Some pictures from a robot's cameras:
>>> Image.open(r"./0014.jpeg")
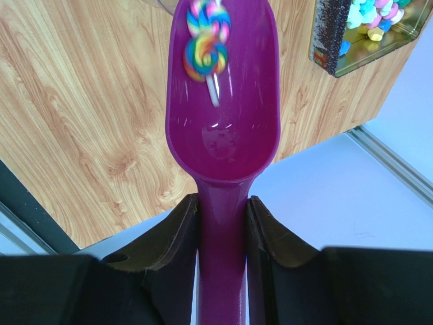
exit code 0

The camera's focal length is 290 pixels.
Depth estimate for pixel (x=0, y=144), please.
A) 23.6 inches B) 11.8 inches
B)
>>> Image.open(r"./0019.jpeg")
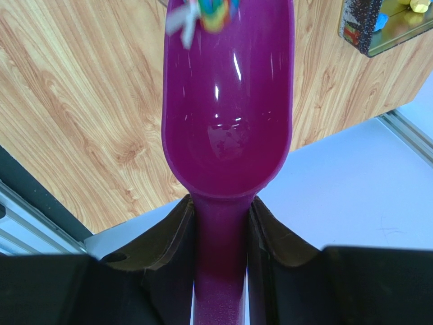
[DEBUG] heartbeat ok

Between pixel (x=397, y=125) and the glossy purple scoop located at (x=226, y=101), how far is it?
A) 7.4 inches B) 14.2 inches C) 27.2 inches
C)
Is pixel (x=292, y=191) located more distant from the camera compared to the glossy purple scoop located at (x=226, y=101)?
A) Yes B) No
A)
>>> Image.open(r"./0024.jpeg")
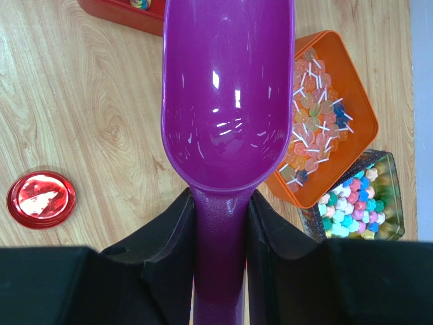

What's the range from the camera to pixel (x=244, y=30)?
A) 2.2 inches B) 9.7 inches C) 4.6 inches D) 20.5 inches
C)
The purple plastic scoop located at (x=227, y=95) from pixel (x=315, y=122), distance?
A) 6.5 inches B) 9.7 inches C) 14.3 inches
C)
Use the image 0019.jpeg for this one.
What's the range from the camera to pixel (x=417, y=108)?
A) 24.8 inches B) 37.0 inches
A)
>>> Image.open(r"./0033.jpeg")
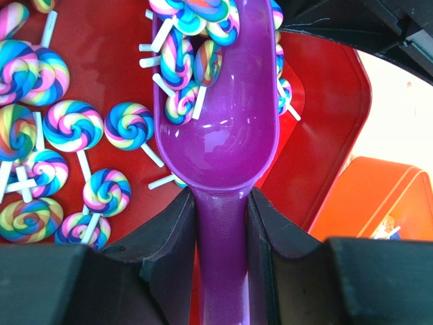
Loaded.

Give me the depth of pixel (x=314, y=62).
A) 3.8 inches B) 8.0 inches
B)
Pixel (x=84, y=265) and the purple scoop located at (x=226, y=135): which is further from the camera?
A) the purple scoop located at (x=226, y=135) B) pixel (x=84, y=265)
A)
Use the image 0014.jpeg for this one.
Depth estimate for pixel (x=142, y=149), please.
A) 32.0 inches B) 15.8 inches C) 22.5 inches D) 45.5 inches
B)
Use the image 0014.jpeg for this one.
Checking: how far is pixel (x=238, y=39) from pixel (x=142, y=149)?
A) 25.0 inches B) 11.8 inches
B)
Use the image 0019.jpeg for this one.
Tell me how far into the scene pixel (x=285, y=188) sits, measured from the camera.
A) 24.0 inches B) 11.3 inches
A)
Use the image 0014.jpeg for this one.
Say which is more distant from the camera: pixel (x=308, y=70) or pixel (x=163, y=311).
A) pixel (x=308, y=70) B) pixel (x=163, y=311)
A)
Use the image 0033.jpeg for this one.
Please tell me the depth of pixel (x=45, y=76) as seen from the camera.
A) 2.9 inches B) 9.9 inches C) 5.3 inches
C)
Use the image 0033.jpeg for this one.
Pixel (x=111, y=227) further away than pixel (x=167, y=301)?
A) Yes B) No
A)
